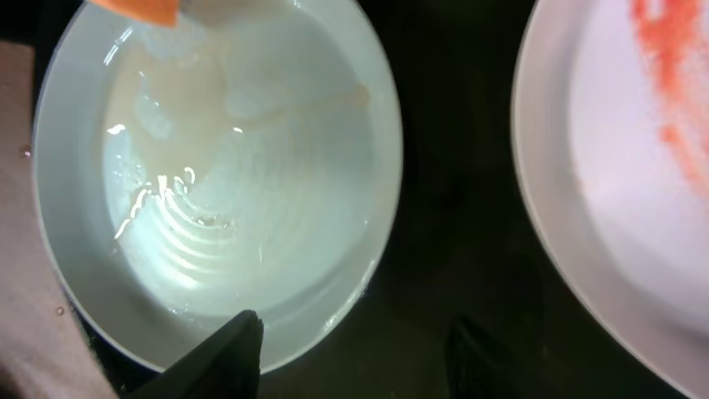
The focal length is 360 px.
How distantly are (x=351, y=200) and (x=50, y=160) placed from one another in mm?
166

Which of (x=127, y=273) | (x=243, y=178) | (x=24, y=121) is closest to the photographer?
(x=243, y=178)

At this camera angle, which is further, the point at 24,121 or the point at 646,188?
the point at 24,121

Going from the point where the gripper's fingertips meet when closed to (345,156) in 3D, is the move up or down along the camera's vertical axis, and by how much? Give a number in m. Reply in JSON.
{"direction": "up", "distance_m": 0.053}

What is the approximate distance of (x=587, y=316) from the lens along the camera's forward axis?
129 millimetres

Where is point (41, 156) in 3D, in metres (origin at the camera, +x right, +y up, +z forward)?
(-0.164, 0.022, 0.188)

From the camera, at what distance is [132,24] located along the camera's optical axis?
18.9cm

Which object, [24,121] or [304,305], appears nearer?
[304,305]

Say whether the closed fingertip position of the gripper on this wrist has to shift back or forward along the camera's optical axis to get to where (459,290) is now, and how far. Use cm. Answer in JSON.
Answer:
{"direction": "forward", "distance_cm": 4.7}

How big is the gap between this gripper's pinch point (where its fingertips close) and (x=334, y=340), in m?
0.069

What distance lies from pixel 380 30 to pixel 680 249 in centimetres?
13.3

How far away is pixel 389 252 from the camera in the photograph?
5.92 inches

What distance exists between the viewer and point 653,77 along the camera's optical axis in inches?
4.65

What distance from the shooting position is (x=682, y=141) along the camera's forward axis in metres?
0.116

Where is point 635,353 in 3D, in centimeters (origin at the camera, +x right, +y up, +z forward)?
(9.4, -5.1, 11.8)

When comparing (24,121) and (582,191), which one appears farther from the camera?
(24,121)

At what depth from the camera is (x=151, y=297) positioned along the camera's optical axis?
0.618ft

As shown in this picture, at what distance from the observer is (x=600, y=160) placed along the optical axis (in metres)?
0.123

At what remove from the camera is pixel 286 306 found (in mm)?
164

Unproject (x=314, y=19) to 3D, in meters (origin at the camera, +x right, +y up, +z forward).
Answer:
(-0.016, 0.079, 0.157)

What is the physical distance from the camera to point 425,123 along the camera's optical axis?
14.5cm

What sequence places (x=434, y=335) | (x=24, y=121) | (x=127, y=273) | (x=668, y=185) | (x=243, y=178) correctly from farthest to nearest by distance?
(x=24, y=121)
(x=127, y=273)
(x=243, y=178)
(x=434, y=335)
(x=668, y=185)

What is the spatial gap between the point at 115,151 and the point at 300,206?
11.5 centimetres

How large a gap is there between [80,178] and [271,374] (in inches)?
5.84

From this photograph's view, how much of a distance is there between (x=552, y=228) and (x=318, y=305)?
0.317ft

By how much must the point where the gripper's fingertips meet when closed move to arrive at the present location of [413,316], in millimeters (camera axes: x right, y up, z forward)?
(26, -13, 52)

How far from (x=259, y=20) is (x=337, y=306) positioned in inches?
5.26
